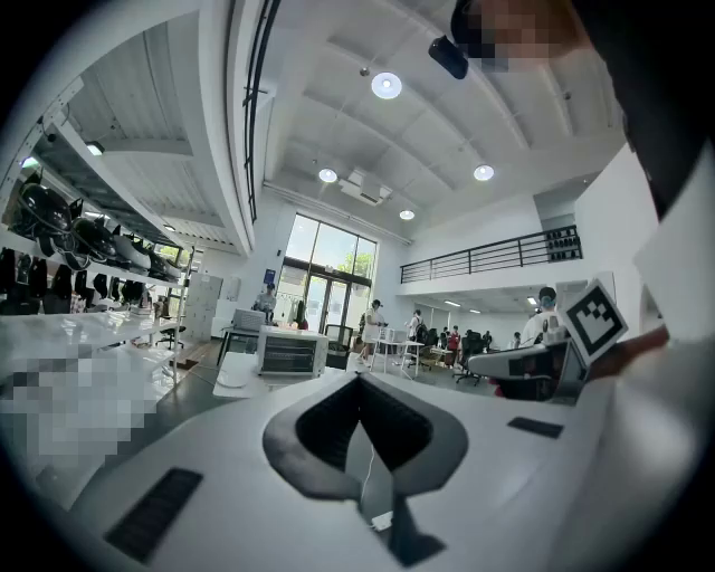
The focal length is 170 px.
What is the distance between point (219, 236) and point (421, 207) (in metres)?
7.649

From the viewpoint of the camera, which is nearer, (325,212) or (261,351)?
(261,351)

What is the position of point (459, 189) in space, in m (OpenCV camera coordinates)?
(3.868, -3.703, 5.187)

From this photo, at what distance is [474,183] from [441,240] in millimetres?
2457

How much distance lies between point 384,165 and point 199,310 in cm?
731.2

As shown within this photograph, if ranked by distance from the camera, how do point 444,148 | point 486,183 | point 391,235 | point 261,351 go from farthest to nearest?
point 391,235, point 486,183, point 444,148, point 261,351

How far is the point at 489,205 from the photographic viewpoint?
4.557 m

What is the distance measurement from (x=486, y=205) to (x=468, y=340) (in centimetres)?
469.3

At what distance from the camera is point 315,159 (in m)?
4.878

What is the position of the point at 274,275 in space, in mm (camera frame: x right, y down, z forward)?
(-2693, -436, 5267)

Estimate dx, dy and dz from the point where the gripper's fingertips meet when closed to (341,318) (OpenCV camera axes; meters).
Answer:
(-0.584, 1.159, 6.522)

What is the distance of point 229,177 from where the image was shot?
1.697m

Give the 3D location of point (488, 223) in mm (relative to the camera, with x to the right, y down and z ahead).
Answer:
(4416, -2151, 4571)

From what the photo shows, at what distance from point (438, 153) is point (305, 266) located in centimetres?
586.7

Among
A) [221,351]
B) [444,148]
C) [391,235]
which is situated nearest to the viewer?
[221,351]

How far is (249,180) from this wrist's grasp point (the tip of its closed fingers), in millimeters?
4734

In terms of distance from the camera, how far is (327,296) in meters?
6.434

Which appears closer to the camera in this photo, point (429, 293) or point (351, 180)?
point (351, 180)

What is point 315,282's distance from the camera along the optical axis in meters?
6.242

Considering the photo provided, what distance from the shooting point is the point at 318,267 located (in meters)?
6.266

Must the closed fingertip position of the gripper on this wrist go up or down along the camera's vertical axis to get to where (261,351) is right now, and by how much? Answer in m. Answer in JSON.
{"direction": "down", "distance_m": 0.327}

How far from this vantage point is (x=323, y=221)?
6484mm

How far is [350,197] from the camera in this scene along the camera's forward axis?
643.6 centimetres

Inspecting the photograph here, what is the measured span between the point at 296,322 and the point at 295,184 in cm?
502.0

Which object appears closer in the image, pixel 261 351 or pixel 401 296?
pixel 261 351

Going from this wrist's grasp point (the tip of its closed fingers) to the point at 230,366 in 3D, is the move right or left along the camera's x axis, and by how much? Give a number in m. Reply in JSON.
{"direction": "left", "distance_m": 0.790}

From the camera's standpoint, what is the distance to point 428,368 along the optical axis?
465.6 centimetres
